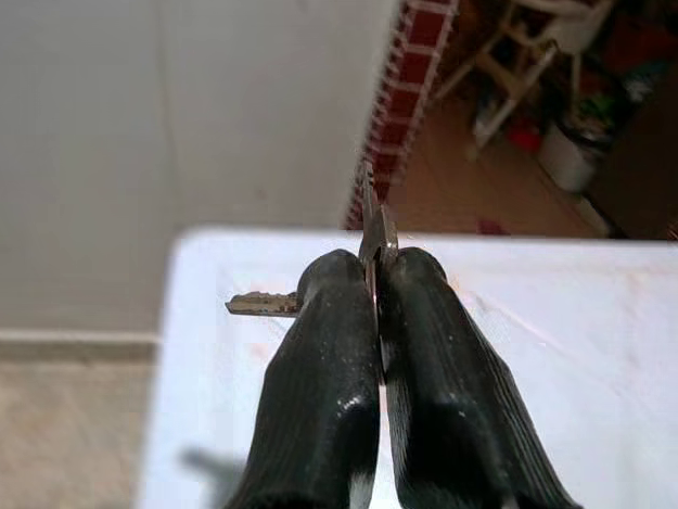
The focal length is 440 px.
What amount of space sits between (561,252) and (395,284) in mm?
286

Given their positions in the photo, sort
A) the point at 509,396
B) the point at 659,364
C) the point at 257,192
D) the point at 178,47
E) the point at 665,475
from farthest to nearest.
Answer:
the point at 257,192 > the point at 178,47 > the point at 659,364 > the point at 665,475 > the point at 509,396

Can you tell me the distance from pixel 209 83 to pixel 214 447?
1.760ft

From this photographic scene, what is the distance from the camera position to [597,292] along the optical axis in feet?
0.98

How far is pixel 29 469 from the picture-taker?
2.671 ft

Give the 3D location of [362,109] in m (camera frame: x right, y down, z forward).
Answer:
(0.035, -0.213, 0.636)

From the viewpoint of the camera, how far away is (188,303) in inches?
8.93

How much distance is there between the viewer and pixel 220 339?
21.4 centimetres

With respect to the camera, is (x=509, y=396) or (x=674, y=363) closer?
(x=509, y=396)

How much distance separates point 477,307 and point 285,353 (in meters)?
0.22

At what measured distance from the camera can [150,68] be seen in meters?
0.57

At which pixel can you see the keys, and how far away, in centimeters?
(371,226), 10.6 centimeters

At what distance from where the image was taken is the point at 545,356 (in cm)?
24.8

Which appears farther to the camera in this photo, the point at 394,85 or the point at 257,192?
the point at 257,192

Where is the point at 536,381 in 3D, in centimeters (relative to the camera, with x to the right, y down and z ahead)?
(10.5, 6.8, 23.3)

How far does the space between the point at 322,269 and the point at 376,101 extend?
22.73 inches

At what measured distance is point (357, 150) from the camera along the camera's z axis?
68.1 centimetres

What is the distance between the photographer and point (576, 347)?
0.845 ft
